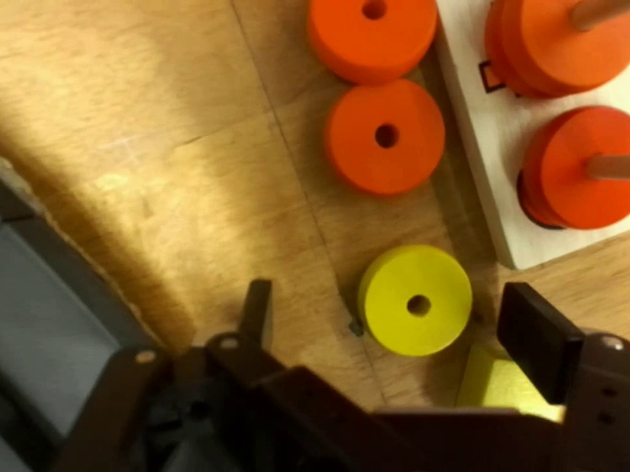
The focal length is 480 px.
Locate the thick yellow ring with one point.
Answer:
(395,308)

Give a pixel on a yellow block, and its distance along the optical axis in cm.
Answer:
(501, 386), 15.5 cm

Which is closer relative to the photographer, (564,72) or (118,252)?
(564,72)

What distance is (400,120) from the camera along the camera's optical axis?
148 mm

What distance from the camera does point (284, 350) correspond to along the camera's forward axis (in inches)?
6.48

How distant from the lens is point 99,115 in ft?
0.49

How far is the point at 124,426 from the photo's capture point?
0.286 feet

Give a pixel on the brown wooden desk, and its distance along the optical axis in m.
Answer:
[161,118], 0.150 m

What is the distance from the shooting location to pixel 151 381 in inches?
3.95

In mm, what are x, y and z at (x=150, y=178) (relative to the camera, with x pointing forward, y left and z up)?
(152, 53, 18)

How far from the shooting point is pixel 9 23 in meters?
0.14

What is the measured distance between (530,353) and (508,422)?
5.8cm

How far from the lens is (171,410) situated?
109mm

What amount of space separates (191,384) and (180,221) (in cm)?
6.1

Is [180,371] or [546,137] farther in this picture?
[546,137]

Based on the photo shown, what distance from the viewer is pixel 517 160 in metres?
0.15

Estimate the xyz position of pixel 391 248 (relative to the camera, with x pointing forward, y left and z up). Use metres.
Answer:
(0.164, -0.026, -0.004)

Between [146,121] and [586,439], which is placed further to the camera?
[146,121]

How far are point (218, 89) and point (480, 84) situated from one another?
8.0 centimetres

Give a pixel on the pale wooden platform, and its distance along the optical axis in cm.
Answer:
(504, 134), 15.0 cm

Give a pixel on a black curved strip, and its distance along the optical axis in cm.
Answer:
(28, 289), 11.8 cm

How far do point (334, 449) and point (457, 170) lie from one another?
0.11 m
